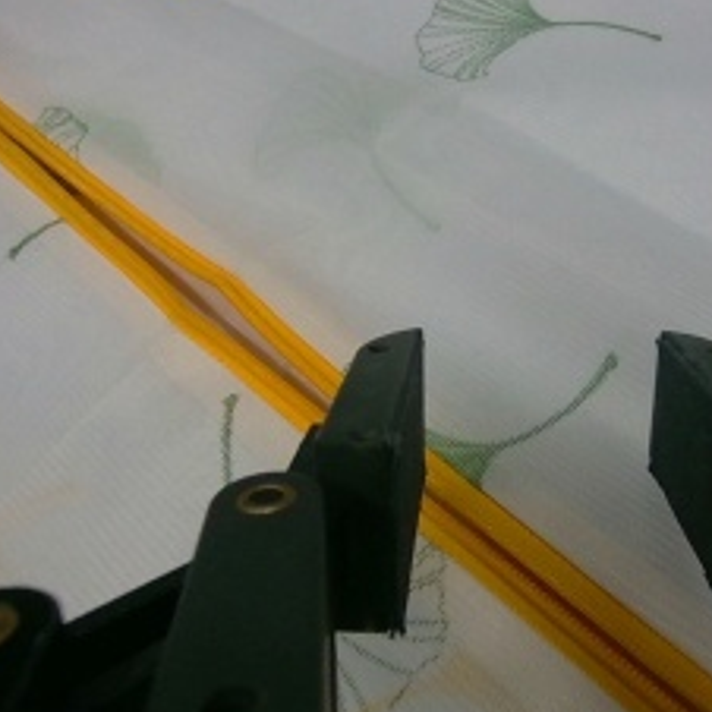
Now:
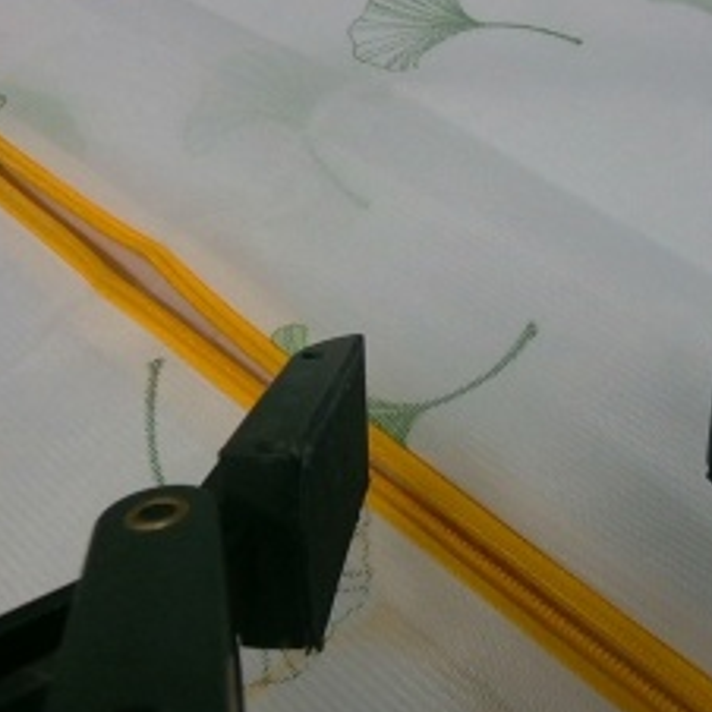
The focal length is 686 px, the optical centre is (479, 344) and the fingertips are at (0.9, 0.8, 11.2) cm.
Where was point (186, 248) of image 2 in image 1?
[258, 277]
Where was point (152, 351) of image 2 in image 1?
[228, 386]
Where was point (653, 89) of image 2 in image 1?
out of view
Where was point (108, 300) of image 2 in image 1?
[185, 334]
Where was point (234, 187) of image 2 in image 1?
[304, 211]
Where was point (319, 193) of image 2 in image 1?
[389, 216]
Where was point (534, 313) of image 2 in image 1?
[613, 343]
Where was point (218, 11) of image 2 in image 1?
[286, 25]
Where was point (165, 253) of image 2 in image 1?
[237, 282]
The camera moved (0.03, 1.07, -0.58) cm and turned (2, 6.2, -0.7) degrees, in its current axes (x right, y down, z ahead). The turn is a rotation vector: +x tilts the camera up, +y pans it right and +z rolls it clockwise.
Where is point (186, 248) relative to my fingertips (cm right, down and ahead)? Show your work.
Same point in image 1: (258, 277)
Lens distortion: small
Corrected for the turn = (258, 277) rotated by (-2, -6.2, 0.7) degrees = (174, 296)
Parallax in y = 296 - 248 = 48 px
Pixels from centre = 296 - 344 = -48 px
Depth = (focal length * move down - pixels from centre * move ahead) / parallax = (686 * 1.07 - (-48) * (-0.58)) / 48 = (734.02 - 27.84) / 48 = 706.18 / 48 = 14.7 cm
Right of the camera = (x - centre x) * depth / focal length = (186 - 479) * 14.7 / 686 = -6.3 cm
Down from the camera = (y - centre y) * depth / focal length = (248 - 344) * 14.7 / 686 = -2.1 cm
Offset = (right, down, depth) - fingertips = (-6.3, -2.1, 14.7) - (0.9, 0.8, 11.2) = (-7.2, -2.9, 3.5) cm
Between the fingers? no
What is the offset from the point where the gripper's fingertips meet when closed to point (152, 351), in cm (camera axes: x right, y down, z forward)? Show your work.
Same point in image 1: (228, 386)
Lens distortion: small
Corrected for the turn = (228, 386) rotated by (-2, -6.2, 0.7) degrees = (138, 409)
Parallax in y = 409 - 351 = 58 px
Pixels from centre = 409 - 344 = 65 px
Depth = (focal length * move down - pixels from centre * move ahead) / parallax = (686 * 1.07 - 65 * (-0.58)) / 58 = (734.02 - (-37.7)) / 58 = 771.72 / 58 = 13.3 cm
Right of the camera = (x - centre x) * depth / focal length = (152 - 479) * 13.3 / 686 = -6.3 cm
Down from the camera = (y - centre y) * depth / focal length = (351 - 344) * 13.3 / 686 = 0.1 cm
Offset = (right, down, depth) - fingertips = (-6.3, 0.1, 13.3) - (0.9, 0.8, 11.2) = (-7.2, -0.7, 2.1) cm
Between the fingers? no
